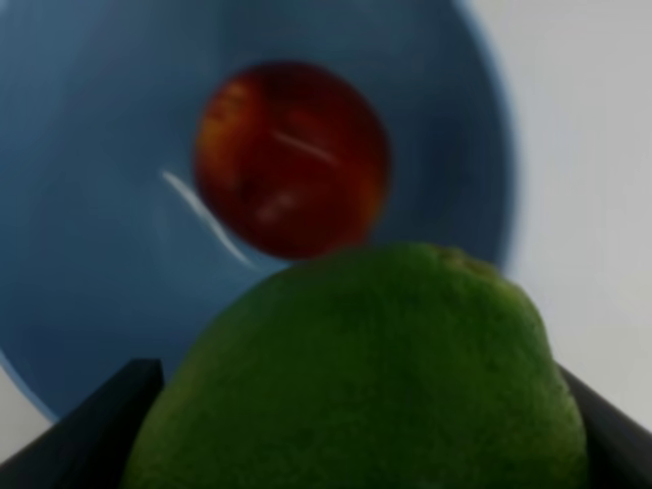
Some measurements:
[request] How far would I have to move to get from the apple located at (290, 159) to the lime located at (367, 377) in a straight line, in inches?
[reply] 5.8
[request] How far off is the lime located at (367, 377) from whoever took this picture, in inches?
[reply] 3.0
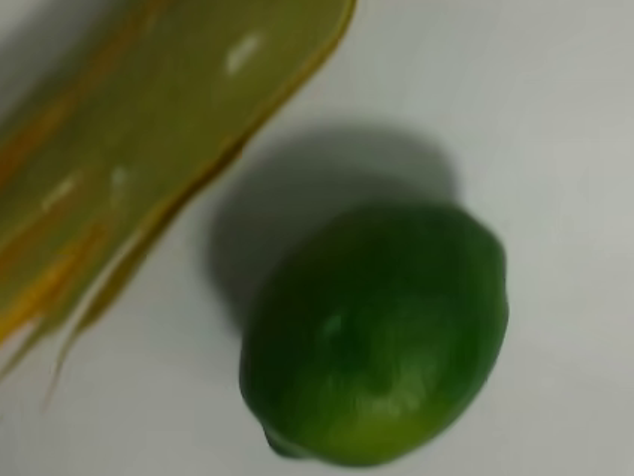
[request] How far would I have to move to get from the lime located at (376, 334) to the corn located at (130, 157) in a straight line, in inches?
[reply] 2.9
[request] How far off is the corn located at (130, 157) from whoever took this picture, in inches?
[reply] 8.7
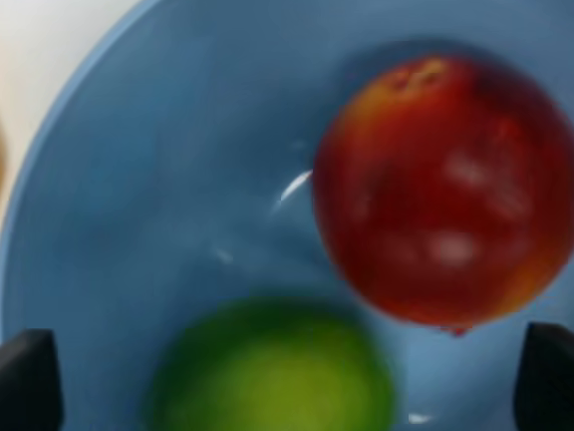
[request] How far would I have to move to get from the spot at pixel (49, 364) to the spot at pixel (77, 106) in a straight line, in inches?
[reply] 3.6
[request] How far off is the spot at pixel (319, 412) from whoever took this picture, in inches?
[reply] 7.5
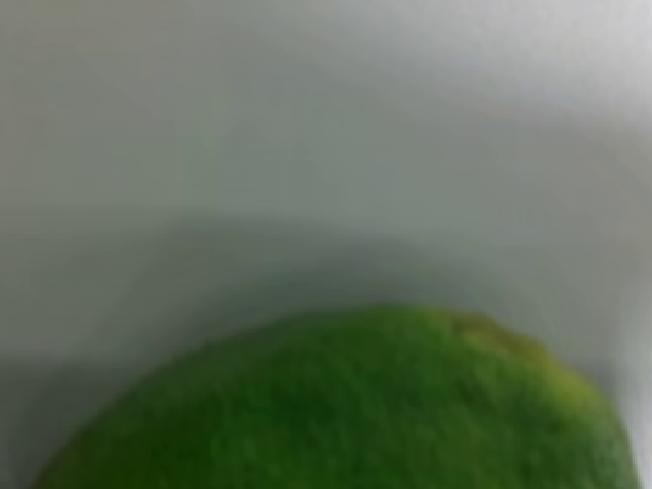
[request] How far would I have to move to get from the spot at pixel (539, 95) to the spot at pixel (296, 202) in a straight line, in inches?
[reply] 1.0
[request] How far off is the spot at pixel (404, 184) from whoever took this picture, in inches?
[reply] 4.0
